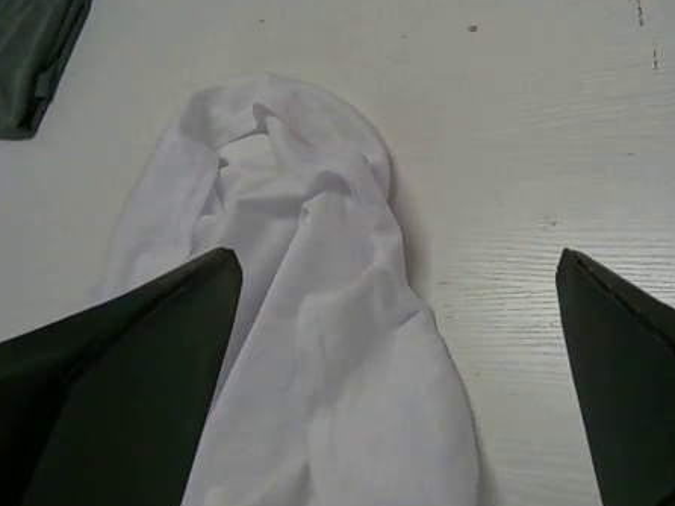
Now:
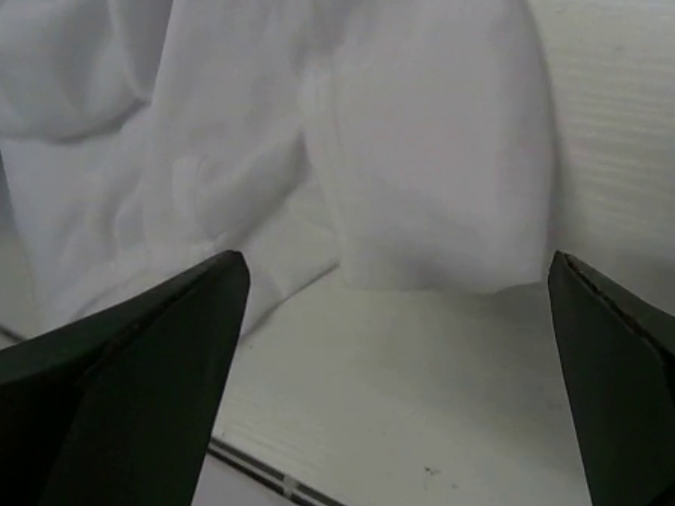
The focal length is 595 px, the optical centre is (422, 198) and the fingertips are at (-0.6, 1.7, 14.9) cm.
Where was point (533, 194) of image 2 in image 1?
[466, 495]
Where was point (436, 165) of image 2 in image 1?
[401, 478]
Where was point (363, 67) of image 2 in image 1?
[354, 413]
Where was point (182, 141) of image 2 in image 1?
[216, 475]
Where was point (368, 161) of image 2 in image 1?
[354, 478]
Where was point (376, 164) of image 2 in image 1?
[359, 480]
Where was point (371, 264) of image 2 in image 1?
out of view
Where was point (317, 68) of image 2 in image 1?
[322, 415]
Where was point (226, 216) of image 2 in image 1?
out of view
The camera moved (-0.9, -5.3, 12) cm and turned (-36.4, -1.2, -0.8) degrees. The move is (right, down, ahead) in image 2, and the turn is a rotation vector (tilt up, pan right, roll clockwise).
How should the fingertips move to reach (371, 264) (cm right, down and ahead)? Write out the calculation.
Match in image 1: out of view, so can't triangulate
Estimated depth: about 23.7 cm
Right of the camera = (x - centre x) * depth / focal length = (371 - 422) * 23.7 / 595 = -2.0 cm
Down from the camera = (y - centre y) * depth / focal length = (264 - 198) * 23.7 / 595 = 2.6 cm
Offset = (right, down, depth) - fingertips = (-2.0, 2.6, 23.7) - (-0.6, 1.7, 14.9) = (-1.4, 0.9, 8.8) cm
Between the fingers? no
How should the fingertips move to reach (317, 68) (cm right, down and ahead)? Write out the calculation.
Match in image 1: (322, 415)
Lens distortion: small
Corrected for the turn = (322, 415) rotated by (36.4, 1.2, 0.8) degrees = (337, 22)
Shift in y = 22 - 68 = -46 px
Pixels from centre = 22 - 198 = -176 px
Depth = (focal length * move down - pixels from centre * move ahead) / shift = (595 * (-5.3) - (-176) * 12) / (-46) = (-3153.5 - (-2112)) / (-46) = -1041.5 / (-46) = 22.6 cm
Right of the camera = (x - centre x) * depth / focal length = (317 - 422) * 22.6 / 595 = -4.0 cm
Down from the camera = (y - centre y) * depth / focal length = (68 - 198) * 22.6 / 595 = -4.9 cm
Offset = (right, down, depth) - fingertips = (-4.0, -4.9, 22.6) - (-0.6, 1.7, 14.9) = (-3.4, -6.6, 7.7) cm
Between the fingers? no
